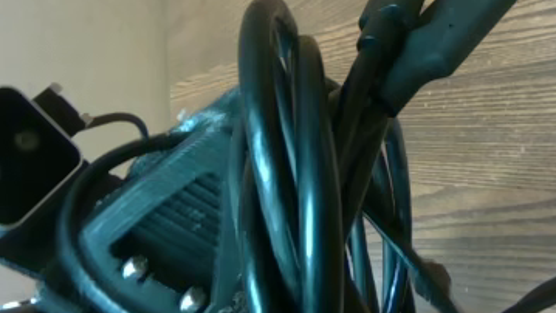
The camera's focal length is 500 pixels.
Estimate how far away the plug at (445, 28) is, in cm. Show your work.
True size ≈ 1.2 cm
Edges: (425, 11), (471, 51)
Size in the image = √((471 − 425)² + (51 − 11)²) = 61 px
Distance from the camera = focal length × true size / size in the image = 500 × 1.2 / 61 = 9.8 cm
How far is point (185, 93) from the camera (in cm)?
93.8
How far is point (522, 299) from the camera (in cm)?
34.3
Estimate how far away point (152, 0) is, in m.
1.013
